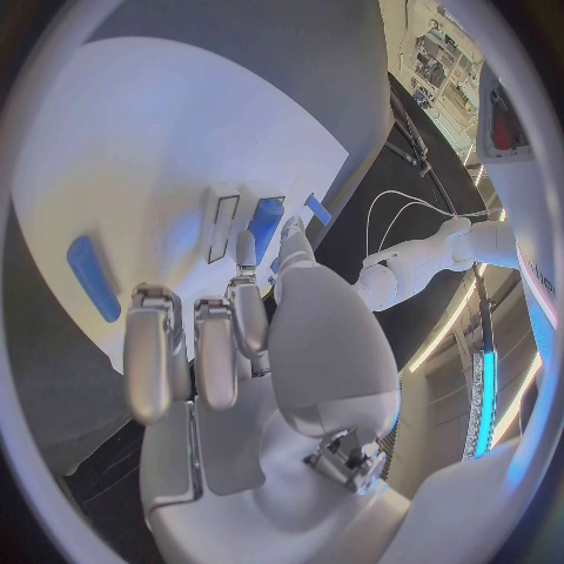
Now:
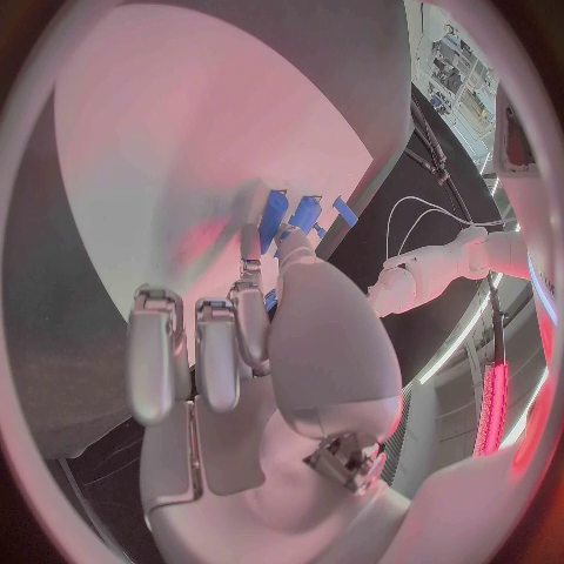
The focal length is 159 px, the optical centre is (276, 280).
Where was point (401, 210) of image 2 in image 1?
[381, 205]
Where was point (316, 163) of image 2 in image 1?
[278, 162]
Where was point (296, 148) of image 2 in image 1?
[249, 148]
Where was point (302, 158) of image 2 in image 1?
[258, 158]
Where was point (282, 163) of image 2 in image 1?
[233, 167]
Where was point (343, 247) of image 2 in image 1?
[324, 245]
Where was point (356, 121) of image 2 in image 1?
[324, 113]
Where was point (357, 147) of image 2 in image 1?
[328, 142]
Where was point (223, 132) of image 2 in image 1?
[152, 145]
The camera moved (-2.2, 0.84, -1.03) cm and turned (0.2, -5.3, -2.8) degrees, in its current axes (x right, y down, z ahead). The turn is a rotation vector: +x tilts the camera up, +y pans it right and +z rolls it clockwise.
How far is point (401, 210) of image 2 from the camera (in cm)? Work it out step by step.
Same point in image 1: (381, 205)
Lens distortion: too large to triangulate
Depth by eye ~ 51.6 cm
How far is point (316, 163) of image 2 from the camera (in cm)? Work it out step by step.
Same point in image 1: (278, 162)
Lens distortion: too large to triangulate
Depth by eye ~ 13.7 cm
